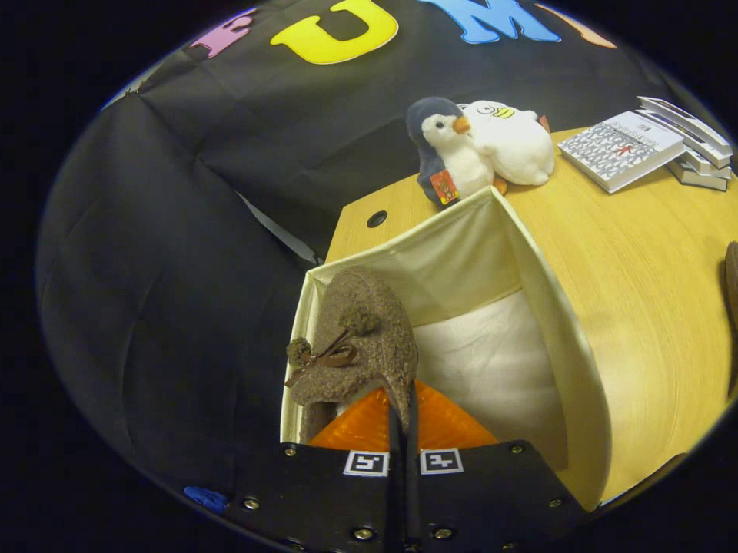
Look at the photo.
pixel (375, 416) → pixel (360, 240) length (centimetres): 51.7
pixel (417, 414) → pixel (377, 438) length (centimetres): 2.4
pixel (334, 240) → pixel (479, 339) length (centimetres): 51.4
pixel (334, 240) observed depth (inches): 26.9
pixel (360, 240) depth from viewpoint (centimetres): 58.8
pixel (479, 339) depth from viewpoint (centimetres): 26.4
